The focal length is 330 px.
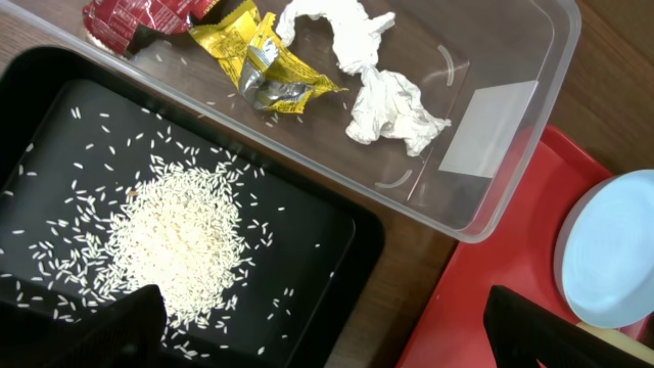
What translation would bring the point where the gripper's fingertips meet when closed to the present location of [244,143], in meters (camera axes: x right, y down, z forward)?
(-0.062, -0.066, 0.159)

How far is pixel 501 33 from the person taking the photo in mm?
268

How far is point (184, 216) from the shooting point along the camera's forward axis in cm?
25.6

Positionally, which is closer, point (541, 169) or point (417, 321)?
point (417, 321)

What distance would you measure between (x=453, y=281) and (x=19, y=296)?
0.36 m

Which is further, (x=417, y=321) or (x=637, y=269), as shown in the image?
(x=637, y=269)

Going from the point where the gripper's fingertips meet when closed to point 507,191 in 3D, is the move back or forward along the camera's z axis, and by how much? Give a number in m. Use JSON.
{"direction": "forward", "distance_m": 0.130}

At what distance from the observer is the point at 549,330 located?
0.226 feet

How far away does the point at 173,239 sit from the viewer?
255 millimetres

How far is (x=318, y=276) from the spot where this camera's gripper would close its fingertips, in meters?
0.20

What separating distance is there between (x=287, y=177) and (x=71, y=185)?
15.5 cm

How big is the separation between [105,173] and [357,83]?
0.21 metres

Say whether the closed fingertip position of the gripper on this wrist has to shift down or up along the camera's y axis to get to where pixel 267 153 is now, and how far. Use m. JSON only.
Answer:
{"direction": "up", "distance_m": 0.058}

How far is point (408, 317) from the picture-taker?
0.33m

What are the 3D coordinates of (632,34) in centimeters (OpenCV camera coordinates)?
(35.0, -17.4, 37.8)

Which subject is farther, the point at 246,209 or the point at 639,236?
the point at 639,236

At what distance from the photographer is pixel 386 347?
1.054ft

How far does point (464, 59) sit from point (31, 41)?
34.5 centimetres

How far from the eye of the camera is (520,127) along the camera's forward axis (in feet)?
0.77

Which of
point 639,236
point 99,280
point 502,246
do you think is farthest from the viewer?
point 639,236

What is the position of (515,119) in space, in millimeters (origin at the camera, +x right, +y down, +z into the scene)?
(137, -48, 241)

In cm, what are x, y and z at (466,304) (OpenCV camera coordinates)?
(14.4, 12.3, 34.2)

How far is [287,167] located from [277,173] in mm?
11

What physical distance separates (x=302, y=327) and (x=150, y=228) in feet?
0.50

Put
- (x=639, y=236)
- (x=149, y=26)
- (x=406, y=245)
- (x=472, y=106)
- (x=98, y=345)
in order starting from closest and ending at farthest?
(x=98, y=345) < (x=149, y=26) < (x=472, y=106) < (x=406, y=245) < (x=639, y=236)

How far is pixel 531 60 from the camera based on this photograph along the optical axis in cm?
24.8

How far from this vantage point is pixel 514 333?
8.1 cm
